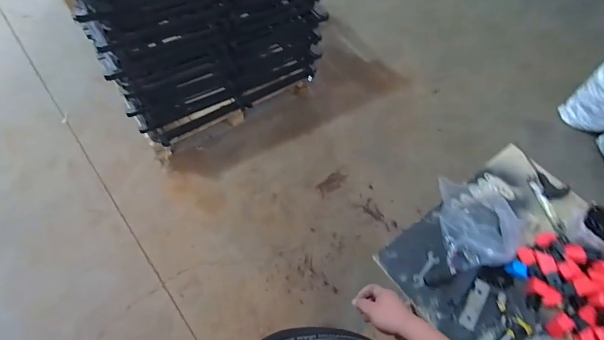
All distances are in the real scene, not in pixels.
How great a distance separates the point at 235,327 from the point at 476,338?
0.992 m

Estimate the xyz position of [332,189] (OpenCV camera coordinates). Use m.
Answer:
(0.169, 0.109, 1.899)

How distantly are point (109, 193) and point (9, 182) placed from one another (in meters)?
0.514

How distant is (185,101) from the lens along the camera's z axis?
172.7 cm

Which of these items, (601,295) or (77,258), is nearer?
(601,295)

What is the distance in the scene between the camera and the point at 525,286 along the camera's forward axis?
830mm

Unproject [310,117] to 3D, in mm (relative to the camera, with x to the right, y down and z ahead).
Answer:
(45, -296, 1931)

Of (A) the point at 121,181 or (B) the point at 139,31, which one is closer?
(B) the point at 139,31

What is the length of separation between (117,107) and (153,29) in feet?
2.107

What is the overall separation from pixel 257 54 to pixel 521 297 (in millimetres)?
1810

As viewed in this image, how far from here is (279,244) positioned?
163.2cm

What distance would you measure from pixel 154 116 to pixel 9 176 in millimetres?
841

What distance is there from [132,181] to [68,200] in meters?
0.329

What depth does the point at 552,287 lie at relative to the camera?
79.8cm

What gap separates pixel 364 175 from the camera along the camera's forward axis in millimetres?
1825

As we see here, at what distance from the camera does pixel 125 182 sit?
173.1cm

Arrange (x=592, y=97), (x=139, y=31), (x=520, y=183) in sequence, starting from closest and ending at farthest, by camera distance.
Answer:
(x=520, y=183)
(x=139, y=31)
(x=592, y=97)

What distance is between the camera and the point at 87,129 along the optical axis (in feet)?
6.021

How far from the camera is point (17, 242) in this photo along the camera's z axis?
1576 millimetres

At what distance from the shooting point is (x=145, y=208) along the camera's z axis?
1.679m

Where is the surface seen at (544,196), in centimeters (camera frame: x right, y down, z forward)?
(67.8, 7.6, 96.1)

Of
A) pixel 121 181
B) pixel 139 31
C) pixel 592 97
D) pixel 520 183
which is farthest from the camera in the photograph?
pixel 592 97

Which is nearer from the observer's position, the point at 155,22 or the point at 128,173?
the point at 155,22
